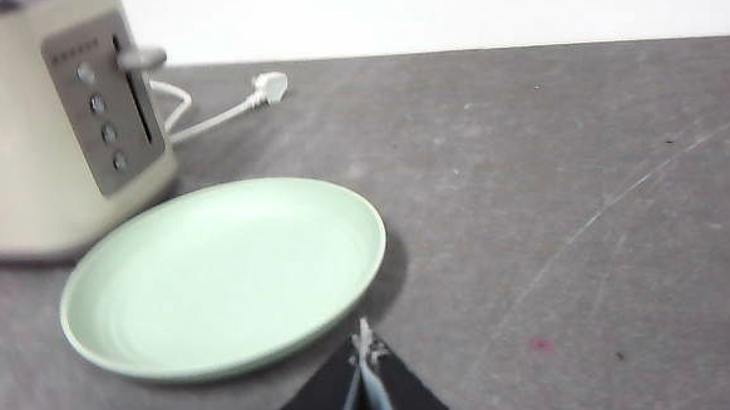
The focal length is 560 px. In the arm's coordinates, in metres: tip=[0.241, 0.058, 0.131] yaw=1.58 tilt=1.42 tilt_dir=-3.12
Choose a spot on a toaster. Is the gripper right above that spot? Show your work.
Toaster: at (47, 117)
Where the gripper would land: below the picture
Error right in the picture ≈ -0.199 m
Error up in the picture ≈ 0.244 m
Picture right, in the arm's axes = (cos(yaw), sin(yaw)) = (cos(1.58), sin(1.58)) = (-0.009, 1.000)
Picture up, in the arm's axes = (-sin(yaw), cos(yaw)) = (-1.000, -0.009)
Move = error right × picture right + error up × picture up = -0.199 × (-0.009, 1.000) + 0.244 × (-1.000, -0.009) = (-0.242, -0.201) m
Goal = tip + move = (0.241, 0.058) + (-0.242, -0.201) = (-0.001, -0.143) m
Length of the move = √((-0.242)² + (-0.201)²) = 0.315 m
Lined up (within 0.02 m)? 0.315 ≥ 0.02, so no
